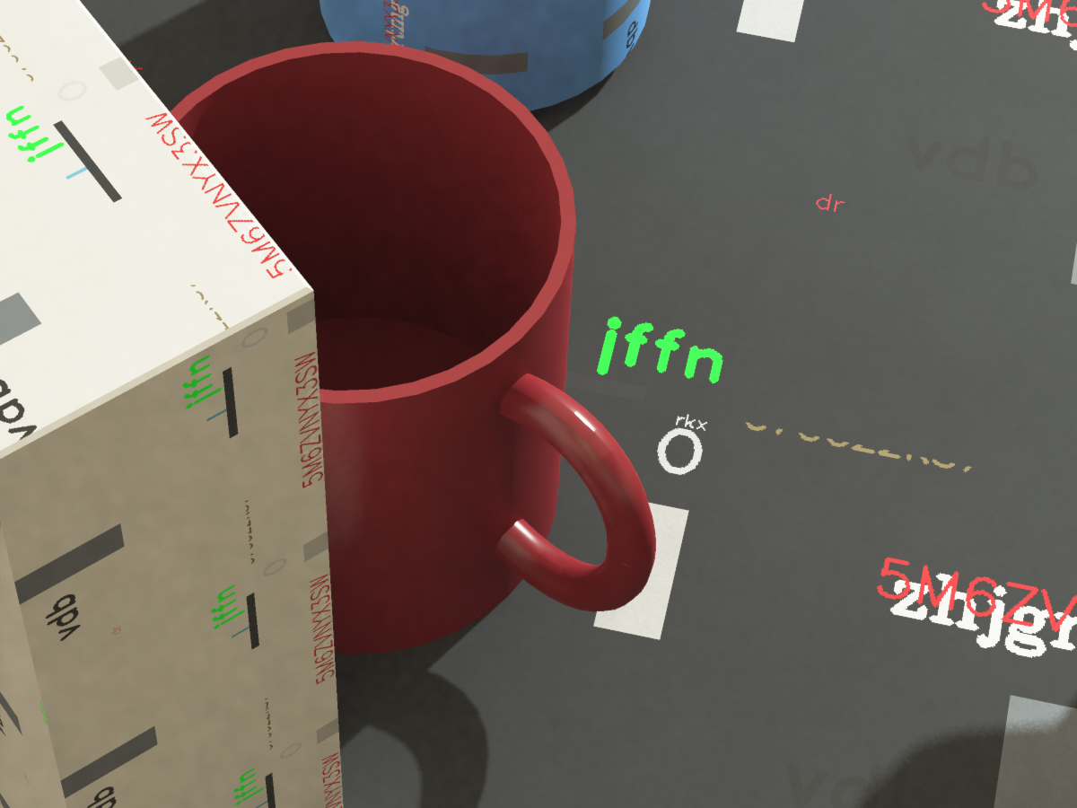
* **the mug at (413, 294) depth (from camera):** 683 mm
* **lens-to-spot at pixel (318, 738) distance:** 583 mm
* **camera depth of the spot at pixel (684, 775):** 634 mm
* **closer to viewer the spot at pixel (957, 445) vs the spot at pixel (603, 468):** the spot at pixel (603, 468)
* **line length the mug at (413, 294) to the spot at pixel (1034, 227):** 155 mm
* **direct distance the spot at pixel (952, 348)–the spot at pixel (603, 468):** 148 mm
